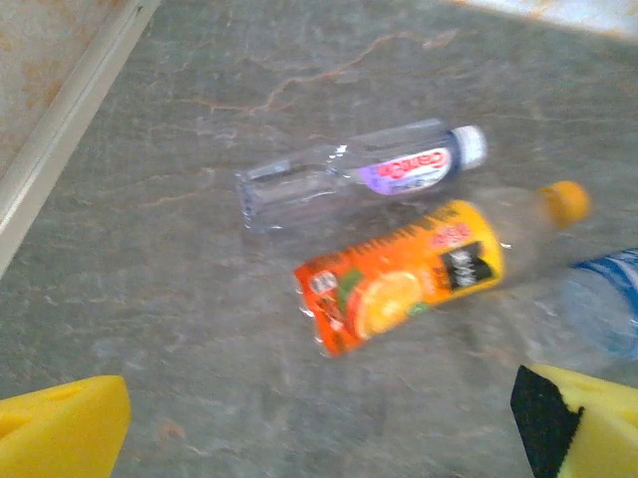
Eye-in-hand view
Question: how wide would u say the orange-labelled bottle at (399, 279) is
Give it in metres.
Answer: 0.057 metres

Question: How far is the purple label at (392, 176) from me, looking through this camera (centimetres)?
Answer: 26.7 centimetres

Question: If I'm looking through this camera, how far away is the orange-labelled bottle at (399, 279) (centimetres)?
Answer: 23.5 centimetres

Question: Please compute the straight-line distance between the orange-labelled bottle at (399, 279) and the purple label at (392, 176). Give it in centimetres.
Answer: 7.4 centimetres

